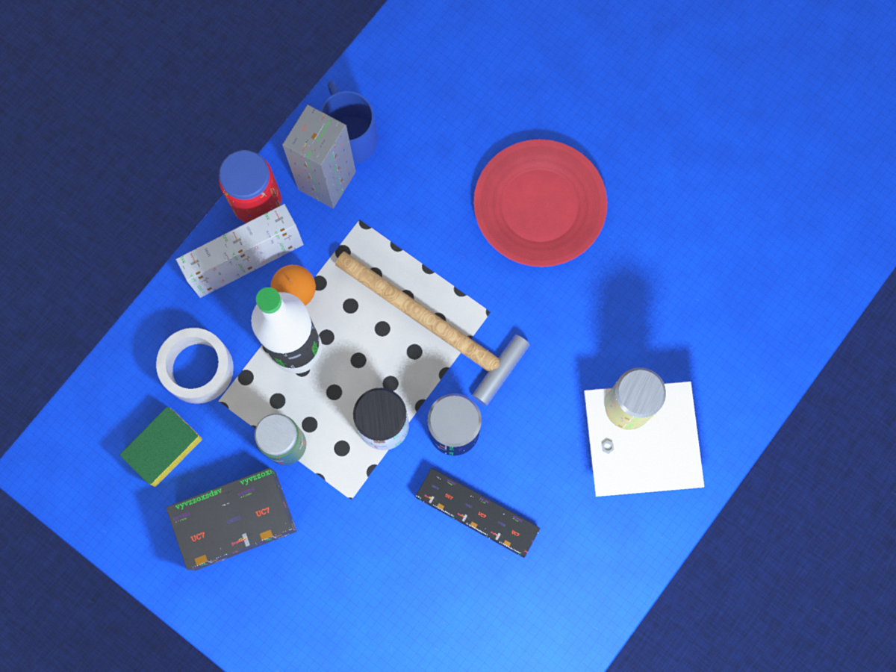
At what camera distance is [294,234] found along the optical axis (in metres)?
1.842

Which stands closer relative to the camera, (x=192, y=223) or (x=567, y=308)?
(x=567, y=308)

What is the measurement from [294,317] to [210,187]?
1.326 metres

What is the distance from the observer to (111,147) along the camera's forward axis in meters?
2.917

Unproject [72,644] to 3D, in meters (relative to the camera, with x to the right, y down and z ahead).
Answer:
(-0.795, 0.651, 2.682)

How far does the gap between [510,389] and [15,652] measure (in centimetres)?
142.4

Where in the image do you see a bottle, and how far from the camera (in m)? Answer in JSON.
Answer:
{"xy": [286, 331], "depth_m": 1.655}

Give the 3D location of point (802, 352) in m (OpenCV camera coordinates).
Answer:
(0.522, 0.024, 1.870)

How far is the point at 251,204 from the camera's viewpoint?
1.816 metres

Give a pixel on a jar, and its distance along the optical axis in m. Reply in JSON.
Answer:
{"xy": [280, 439], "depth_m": 1.723}

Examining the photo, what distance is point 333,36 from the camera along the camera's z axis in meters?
2.976

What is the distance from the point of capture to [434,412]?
1.740 metres

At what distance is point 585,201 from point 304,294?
0.445 m

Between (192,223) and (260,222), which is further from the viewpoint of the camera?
(192,223)

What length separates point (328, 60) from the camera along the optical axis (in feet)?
9.721

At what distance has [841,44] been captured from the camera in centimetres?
197.4

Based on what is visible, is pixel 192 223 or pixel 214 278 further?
pixel 192 223

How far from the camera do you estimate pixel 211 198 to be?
2.891 metres

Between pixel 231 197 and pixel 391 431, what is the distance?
1.337 ft
